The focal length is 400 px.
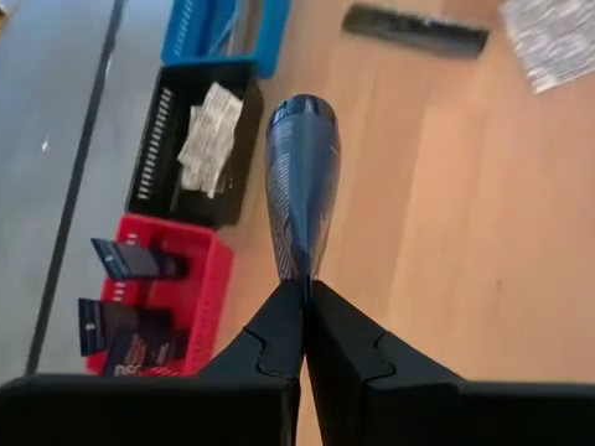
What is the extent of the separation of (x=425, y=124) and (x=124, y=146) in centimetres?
151.6

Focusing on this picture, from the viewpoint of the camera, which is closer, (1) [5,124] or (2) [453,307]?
(2) [453,307]

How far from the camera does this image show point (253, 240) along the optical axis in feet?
1.251

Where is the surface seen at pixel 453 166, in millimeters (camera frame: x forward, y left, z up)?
(331, -123, 45)

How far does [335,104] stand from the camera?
37.7 centimetres

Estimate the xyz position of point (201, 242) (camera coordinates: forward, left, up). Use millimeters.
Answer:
(393, 96, -19)

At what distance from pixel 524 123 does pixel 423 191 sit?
0.288 feet

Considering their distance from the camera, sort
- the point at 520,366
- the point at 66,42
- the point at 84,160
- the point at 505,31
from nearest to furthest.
1. the point at 520,366
2. the point at 505,31
3. the point at 84,160
4. the point at 66,42

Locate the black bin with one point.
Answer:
[192, 143]

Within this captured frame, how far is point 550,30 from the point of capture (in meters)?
0.323

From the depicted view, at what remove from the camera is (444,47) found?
34.8cm

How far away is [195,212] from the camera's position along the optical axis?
0.408 m

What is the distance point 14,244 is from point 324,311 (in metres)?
2.128

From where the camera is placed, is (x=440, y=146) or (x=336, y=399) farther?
(x=440, y=146)

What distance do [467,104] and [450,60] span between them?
0.142 ft

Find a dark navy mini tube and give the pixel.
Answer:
(300, 181)

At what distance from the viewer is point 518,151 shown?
1.036ft

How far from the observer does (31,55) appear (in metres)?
1.961

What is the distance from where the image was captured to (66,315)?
154.8 centimetres
